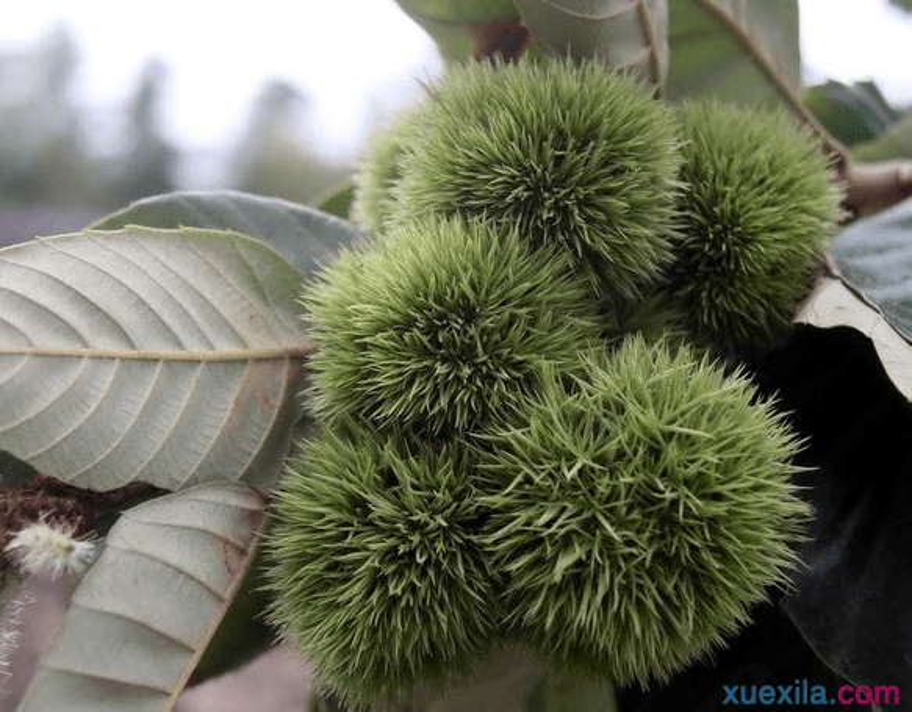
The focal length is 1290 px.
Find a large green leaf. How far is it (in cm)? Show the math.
Position in the image: (246, 219)
Edge pixels: (96, 222), (359, 238)
Apparent size = √((359 − 96)² + (238 − 222)²) = 263 px
Physical size ≈ 6.0 cm
Distance = focal length × physical size / apparent size = 1290 × 6.0 / 263 = 29.4 cm
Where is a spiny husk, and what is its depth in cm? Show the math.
Position in the image: (637, 512)
Edge pixels: (562, 665), (712, 365)
Apparent size = √((712 − 562)² + (665 − 365)²) = 335 px
Physical size ≈ 5.9 cm
Distance = focal length × physical size / apparent size = 1290 × 5.9 / 335 = 22.7 cm
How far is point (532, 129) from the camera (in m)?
0.25
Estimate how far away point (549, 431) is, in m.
0.23
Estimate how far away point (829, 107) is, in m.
0.38
